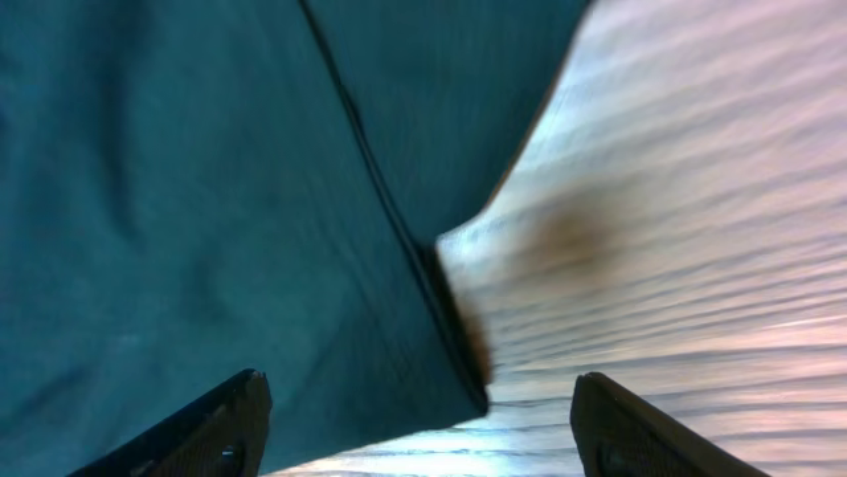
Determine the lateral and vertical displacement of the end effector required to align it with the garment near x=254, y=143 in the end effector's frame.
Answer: It needs 5.3 centimetres to the left and 4.1 centimetres up.
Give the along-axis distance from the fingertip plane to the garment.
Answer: That'd be 6.5 centimetres.
